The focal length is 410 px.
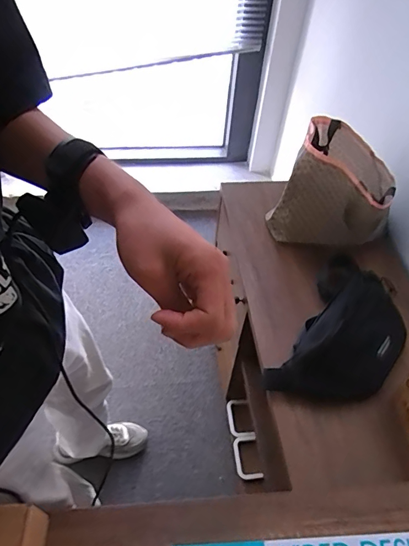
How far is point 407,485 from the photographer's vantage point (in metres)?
0.588

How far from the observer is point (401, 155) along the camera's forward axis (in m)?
1.358

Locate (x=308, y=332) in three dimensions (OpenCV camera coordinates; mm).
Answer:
(204, 117, 799)

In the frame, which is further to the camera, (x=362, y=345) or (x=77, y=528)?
(x=362, y=345)

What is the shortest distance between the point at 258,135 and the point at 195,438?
4.654ft

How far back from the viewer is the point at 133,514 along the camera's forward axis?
1.779 ft

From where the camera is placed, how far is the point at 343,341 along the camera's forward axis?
74.9 cm

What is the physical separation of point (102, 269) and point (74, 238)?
1.408 metres

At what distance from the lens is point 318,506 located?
56.1cm

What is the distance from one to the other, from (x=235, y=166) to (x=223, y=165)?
6.2 centimetres

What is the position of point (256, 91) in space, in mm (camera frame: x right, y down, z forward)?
(225, -792, 1782)

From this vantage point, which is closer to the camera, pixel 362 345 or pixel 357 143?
pixel 362 345

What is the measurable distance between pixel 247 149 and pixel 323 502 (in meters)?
1.657

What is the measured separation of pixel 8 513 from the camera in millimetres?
457

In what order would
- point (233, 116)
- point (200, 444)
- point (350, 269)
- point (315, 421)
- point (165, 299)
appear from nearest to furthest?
1. point (165, 299)
2. point (315, 421)
3. point (350, 269)
4. point (200, 444)
5. point (233, 116)

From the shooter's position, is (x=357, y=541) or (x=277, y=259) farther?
(x=277, y=259)

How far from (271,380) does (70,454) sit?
68.6 centimetres

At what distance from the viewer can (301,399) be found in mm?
747

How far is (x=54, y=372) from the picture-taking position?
55.2cm

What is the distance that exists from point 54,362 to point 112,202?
1.059 feet

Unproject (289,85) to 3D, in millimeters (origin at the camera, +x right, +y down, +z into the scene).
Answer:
(356, -789, 1719)

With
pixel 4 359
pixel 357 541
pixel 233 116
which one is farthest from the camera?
pixel 233 116

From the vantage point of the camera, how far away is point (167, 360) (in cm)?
152.5
